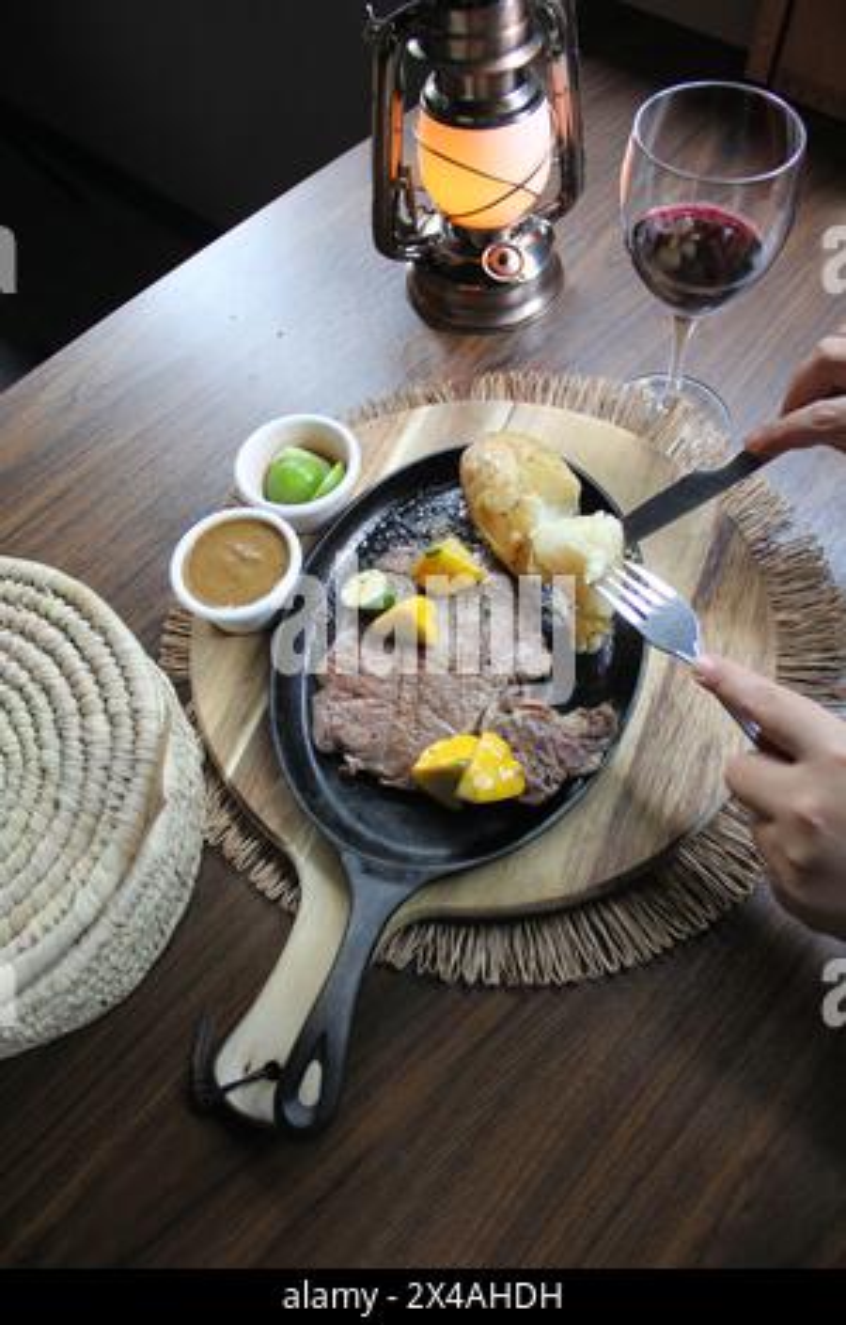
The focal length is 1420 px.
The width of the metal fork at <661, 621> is 1 in.
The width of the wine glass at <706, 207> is 3 in.
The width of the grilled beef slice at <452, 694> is 4 in.
